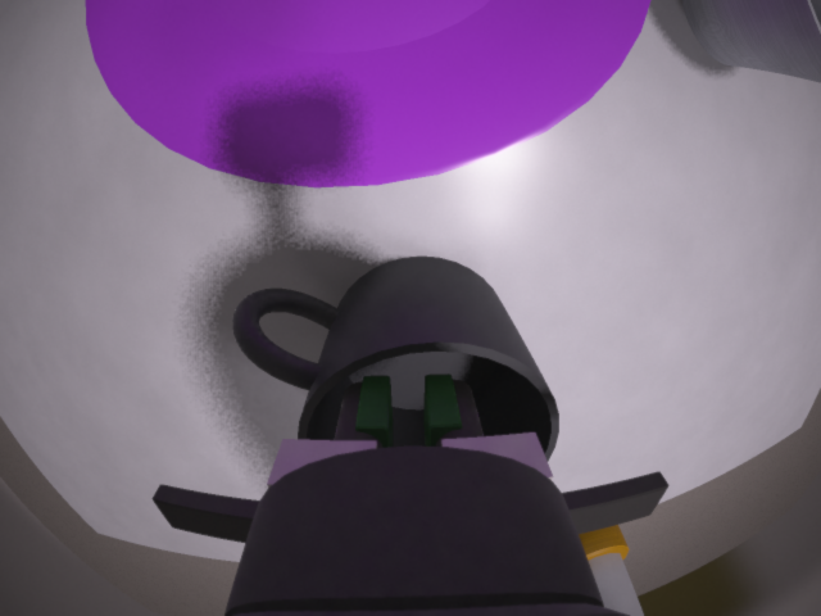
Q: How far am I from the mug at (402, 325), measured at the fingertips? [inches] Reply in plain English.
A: The separation between the fingertips and the mug at (402, 325) measures 1.0 inches.
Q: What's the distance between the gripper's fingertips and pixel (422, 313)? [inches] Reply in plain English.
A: Pixel (422, 313) lies roughly 1.1 inches from the fingertips.
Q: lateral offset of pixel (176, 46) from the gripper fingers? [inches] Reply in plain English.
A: The left/right displacement of pixel (176, 46) relative to the tool tip is 3.9 inches left.
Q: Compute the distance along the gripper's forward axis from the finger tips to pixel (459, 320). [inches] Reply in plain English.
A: In the pointing direction, the distance still to close between the jaws and pixel (459, 320) is 0.3 inches.
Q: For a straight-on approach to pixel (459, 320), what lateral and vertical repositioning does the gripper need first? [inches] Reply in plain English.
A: The end effector points straight at pixel (459, 320) after shifting 0.6 inches right and 1.0 inches up.
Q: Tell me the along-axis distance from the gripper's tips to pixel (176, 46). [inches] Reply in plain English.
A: To be level with pixel (176, 46), the gripper must still advance 2.1 inches.
